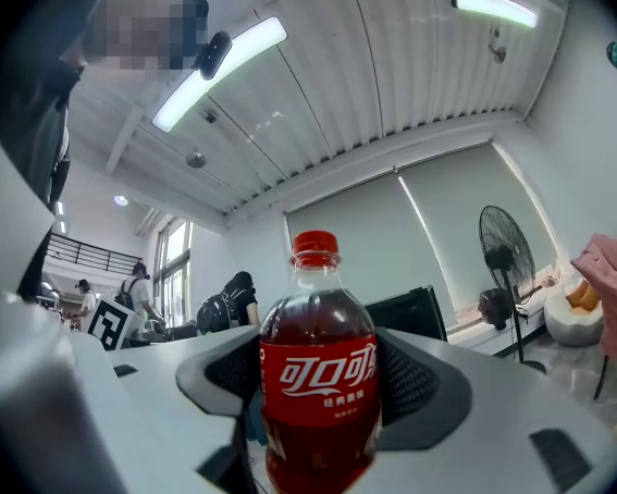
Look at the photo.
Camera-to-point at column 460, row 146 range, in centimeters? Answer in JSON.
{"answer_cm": 152}

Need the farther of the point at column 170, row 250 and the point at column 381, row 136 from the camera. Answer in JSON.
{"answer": "point at column 170, row 250"}

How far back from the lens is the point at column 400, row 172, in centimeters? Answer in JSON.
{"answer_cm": 194}

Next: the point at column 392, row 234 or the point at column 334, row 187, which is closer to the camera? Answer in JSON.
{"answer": "point at column 392, row 234"}

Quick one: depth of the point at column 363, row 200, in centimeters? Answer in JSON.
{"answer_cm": 208}

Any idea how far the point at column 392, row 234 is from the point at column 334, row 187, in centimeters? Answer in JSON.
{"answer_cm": 102}

